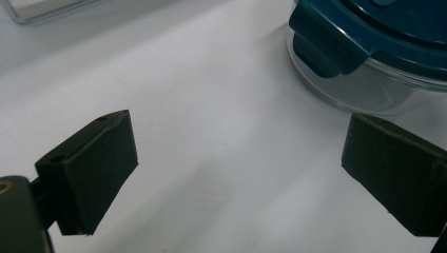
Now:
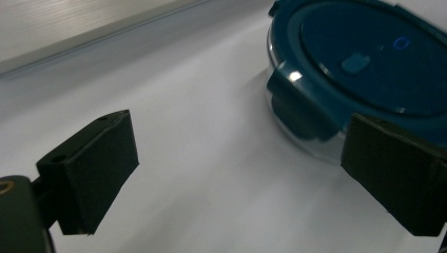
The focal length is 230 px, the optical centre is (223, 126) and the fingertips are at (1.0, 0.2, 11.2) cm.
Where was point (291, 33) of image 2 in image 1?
out of view
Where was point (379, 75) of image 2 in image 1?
[412, 10]
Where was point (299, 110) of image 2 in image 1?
[324, 43]
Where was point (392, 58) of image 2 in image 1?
out of view
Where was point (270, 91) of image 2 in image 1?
[292, 28]
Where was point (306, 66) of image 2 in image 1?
[334, 0]
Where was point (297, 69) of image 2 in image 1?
[324, 1]
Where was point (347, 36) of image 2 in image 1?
out of view
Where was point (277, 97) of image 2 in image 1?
[300, 34]
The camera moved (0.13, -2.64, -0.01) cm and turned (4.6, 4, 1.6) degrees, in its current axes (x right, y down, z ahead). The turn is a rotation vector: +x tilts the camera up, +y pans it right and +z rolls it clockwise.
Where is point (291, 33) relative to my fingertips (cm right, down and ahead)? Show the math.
In image 1: out of view, so can't triangulate
Estimated depth ~ 15.1 cm
Right of the camera = (x - centre x) * depth / focal length = (291 - 223) * 15.1 / 230 = 4.5 cm
Down from the camera = (y - centre y) * depth / focal length = (33 - 126) * 15.1 / 230 = -6.1 cm
Offset = (right, down, depth) - fingertips = (4.5, -6.1, 15.1) - (1.0, 0.2, 11.2) = (3.5, -6.3, 3.9) cm
Is that point where the fingertips would close? no
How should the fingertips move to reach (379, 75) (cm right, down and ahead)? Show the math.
In image 1: (412, 10)
Lens distortion: small
With the camera's turn undone = (412, 10) rotated by (-4.6, -4, -1.6) degrees = (378, 33)
Shift in y = 33 - 75 = -42 px
Pixels from centre = 33 - 126 = -93 px
Depth = (focal length * move down - pixels from centre * move ahead) / shift = (230 * (-2.64) - (-93) * (-0.01)) / (-42) = (-607.2 - 0.93) / (-42) = -608.13 / (-42) = 14.5 cm
Right of the camera = (x - centre x) * depth / focal length = (379 - 223) * 14.5 / 230 = 9.8 cm
Down from the camera = (y - centre y) * depth / focal length = (75 - 126) * 14.5 / 230 = -3.2 cm
Offset = (right, down, depth) - fingertips = (9.8, -3.2, 14.5) - (1.0, 0.2, 11.2) = (8.8, -3.4, 3.3) cm
Is that point where the fingertips would close? no
